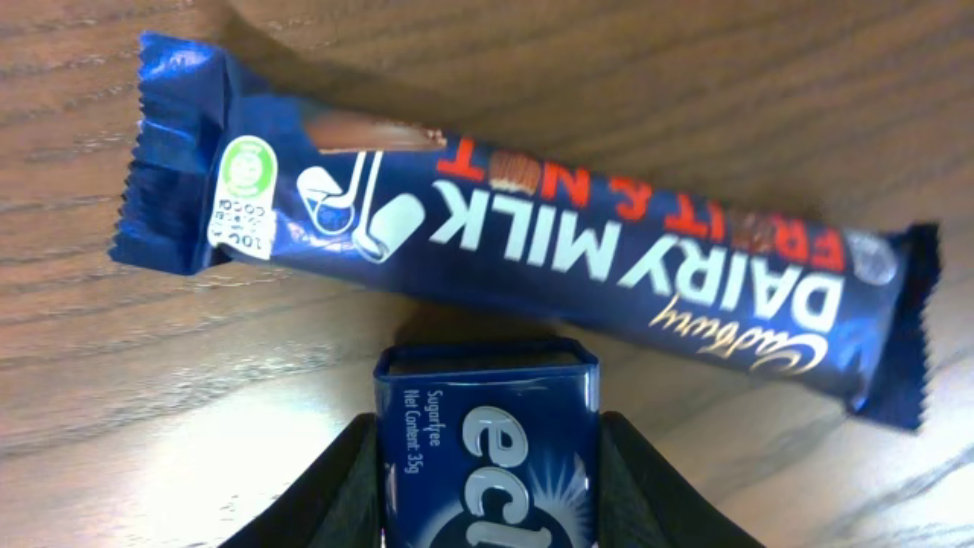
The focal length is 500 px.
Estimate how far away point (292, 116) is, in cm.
8.0
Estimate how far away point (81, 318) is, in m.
0.10
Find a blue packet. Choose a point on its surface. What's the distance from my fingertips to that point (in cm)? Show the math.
Where the fingertips would meet: pixel (481, 453), depth ≈ 9.5 cm
Blue packet: pixel (362, 198), depth ≈ 7.9 cm
Ahead = object depth − fingertip depth = 7.9 − 9.5 = -1.6 cm
Right of the fingertips ≈ -1.9 cm
Down from the fingertips ≈ -4.6 cm
Distance = √(ahead² + right² + down²) = √((-1.6)² + (-1.9)² + (-4.6)²) = 5.2 cm
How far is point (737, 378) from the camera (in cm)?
10.9
